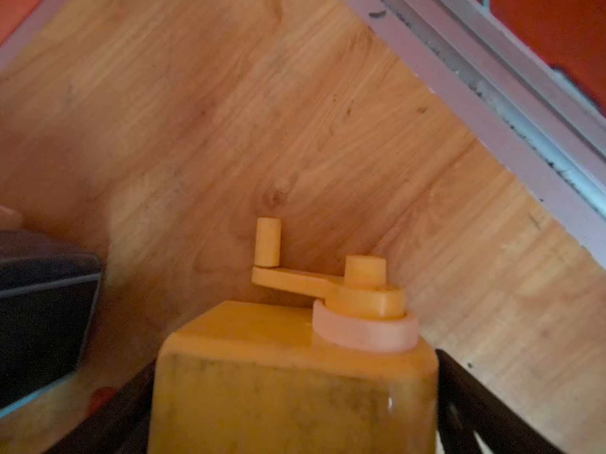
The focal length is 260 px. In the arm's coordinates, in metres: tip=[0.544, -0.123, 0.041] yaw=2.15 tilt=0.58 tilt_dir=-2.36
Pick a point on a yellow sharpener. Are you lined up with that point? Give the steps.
Yellow sharpener: at (293, 392)
Going straight down, the gripper lands at: (305, 366)
Offset right in the image ≈ 0.001 m
Offset up in the image ≈ 0.007 m (measured in the arm's xy plane; from this camera angle, the point appears below the landing spot)
Image right, in the arm's axes = (cos(yaw), sin(yaw)) = (cos(2.15), sin(2.15)) = (-0.547, 0.837)
Image up, in the arm's axes = (-sin(yaw), cos(yaw)) = (-0.837, -0.547)
Move = offset right * image right + offset up * image up = 0.001 * (-0.547, 0.837) + 0.007 * (-0.837, -0.547) = (-0.006, -0.003) m
New position = tip + move = (0.544, -0.123) + (-0.006, -0.003) = (0.538, -0.126) m
Distance to move = sqrt((-0.006)^2 + (-0.003)^2) = 0.007 m
Lined up (within 0.02 m)? 0.007 < 0.02, so yes
